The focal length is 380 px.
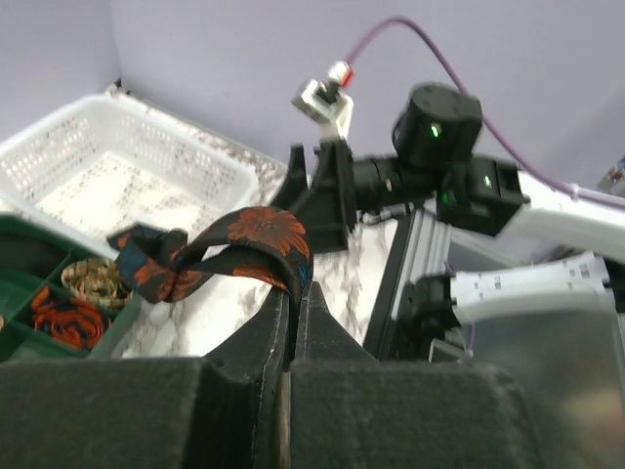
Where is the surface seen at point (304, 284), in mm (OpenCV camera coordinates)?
(-4, 16, 133)

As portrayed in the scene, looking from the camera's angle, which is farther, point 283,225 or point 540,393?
point 540,393

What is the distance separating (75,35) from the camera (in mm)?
695

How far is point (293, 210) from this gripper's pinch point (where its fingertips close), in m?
0.20

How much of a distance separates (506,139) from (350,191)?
0.50 meters

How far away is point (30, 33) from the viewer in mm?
606

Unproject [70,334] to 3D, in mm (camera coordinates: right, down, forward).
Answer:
(-325, 127, 503)

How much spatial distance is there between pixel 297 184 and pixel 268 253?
306 millimetres

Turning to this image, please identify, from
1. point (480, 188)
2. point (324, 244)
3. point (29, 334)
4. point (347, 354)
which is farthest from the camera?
point (29, 334)

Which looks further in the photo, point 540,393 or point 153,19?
point 153,19

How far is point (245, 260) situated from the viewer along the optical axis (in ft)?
0.46

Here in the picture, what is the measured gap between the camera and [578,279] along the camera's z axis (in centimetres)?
45.5

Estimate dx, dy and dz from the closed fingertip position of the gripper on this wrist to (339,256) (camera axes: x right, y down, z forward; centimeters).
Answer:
(5.4, 1.5, 60.1)

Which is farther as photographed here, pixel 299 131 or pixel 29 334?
pixel 299 131

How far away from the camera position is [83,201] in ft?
2.17

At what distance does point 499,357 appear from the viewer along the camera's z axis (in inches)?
28.04

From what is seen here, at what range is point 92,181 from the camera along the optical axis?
0.69 metres

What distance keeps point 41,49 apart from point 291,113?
17.51 inches

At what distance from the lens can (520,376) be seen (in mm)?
700

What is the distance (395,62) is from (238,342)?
67.8 cm

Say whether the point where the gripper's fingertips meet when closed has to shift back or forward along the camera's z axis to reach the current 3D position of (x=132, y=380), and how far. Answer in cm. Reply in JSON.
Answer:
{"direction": "back", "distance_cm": 11.7}

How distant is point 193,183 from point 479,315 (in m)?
0.55

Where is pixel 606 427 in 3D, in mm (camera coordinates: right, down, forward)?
(530, 342, 688)

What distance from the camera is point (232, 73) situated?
2.514ft

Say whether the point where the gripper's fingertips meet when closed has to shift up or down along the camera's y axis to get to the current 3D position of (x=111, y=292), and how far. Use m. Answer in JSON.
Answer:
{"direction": "down", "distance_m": 0.056}

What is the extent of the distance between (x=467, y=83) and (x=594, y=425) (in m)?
0.65

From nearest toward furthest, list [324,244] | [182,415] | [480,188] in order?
[182,415] < [324,244] < [480,188]
